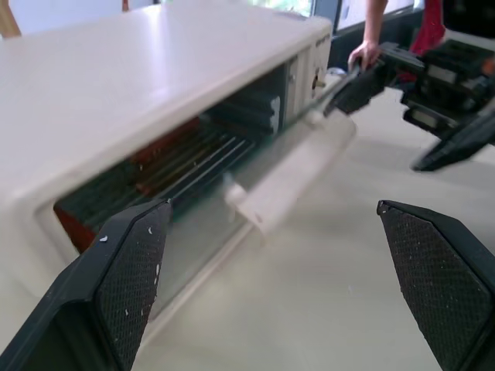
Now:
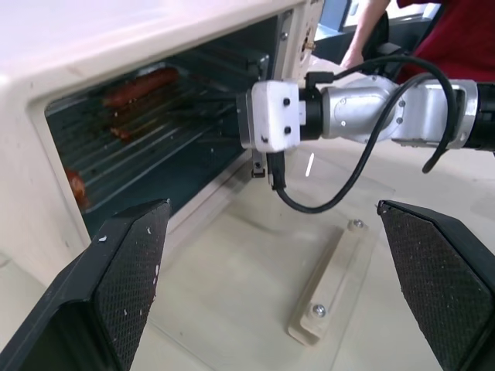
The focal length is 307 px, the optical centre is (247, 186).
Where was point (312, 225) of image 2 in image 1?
[343, 249]
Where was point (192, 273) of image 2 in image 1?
[241, 315]
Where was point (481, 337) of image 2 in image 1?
on the gripper
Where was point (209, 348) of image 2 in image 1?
out of view
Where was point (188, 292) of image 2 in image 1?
[241, 335]
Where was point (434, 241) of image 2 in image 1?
on the gripper
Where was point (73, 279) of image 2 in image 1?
on the gripper
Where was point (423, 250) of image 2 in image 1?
on the gripper
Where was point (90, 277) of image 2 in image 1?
on the gripper
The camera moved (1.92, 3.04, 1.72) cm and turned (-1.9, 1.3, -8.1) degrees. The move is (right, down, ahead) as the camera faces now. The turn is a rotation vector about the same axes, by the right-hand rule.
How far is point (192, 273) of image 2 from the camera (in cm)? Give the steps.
Same point in image 1: (241, 315)
Lens distortion: small
With the camera's turn undone = (241, 315) rotated by (1.9, -1.3, 8.1) degrees = (217, 301)
Parallax in y = 301 - 273 = 28 px
Pixels from centre = 301 - 186 = 115 px
Depth = (focal length × move down - pixels from centre × move ahead) / parallax = (307 × 3.04 - 115 × 1.72) / 28 = (933.28 - 197.8) / 28 = 735.48 / 28 = 26.3 cm
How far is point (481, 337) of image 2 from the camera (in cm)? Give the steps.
Same point in image 1: it moves with the camera, so can't triangulate
Estimated depth ≈ 6.2 cm
